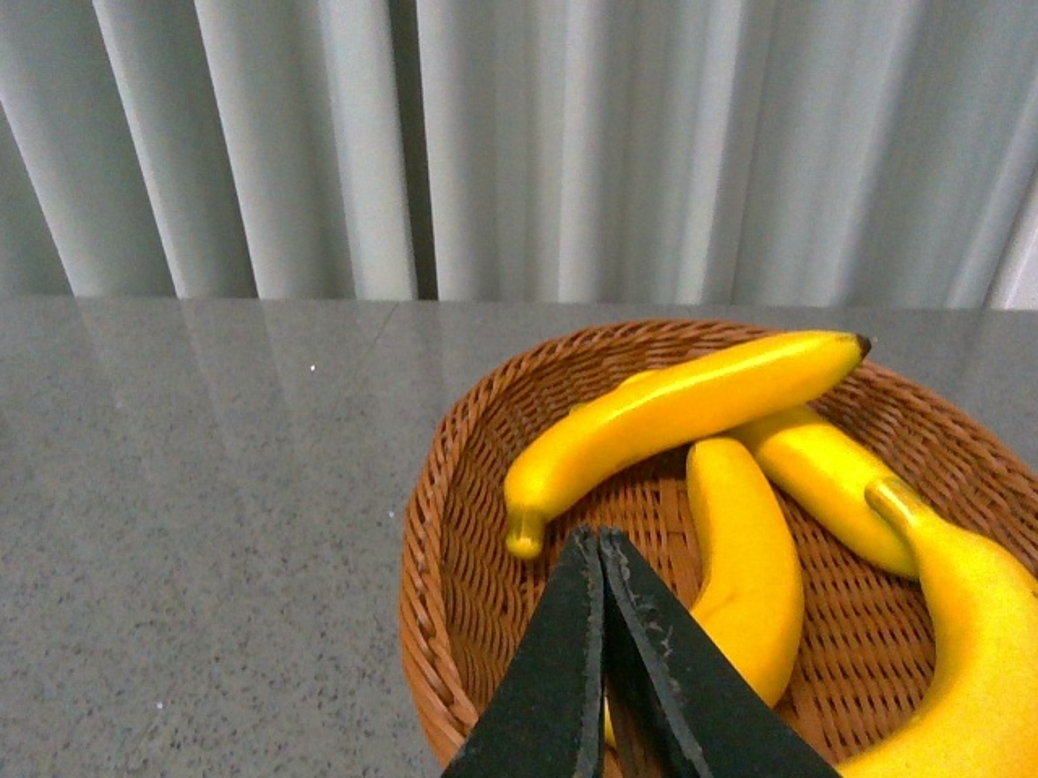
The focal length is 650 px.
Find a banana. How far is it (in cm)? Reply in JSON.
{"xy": [698, 397], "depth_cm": 32.9}
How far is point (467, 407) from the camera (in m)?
0.327
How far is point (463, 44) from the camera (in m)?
0.511
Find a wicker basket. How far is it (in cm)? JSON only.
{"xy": [863, 671], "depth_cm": 25.3}
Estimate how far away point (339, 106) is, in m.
0.549
